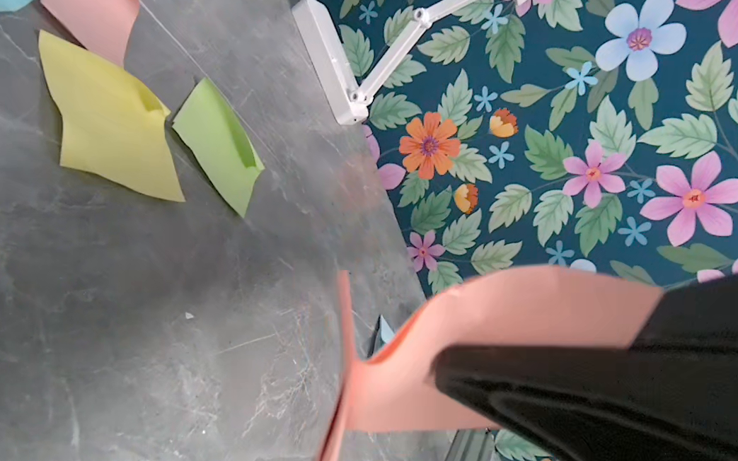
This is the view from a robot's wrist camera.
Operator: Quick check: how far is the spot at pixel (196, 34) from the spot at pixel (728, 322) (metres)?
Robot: 0.386
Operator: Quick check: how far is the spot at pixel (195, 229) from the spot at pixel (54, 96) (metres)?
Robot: 0.098
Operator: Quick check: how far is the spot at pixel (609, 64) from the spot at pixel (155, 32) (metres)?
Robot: 0.548
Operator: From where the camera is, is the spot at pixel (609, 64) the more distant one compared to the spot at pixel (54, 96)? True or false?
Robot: True
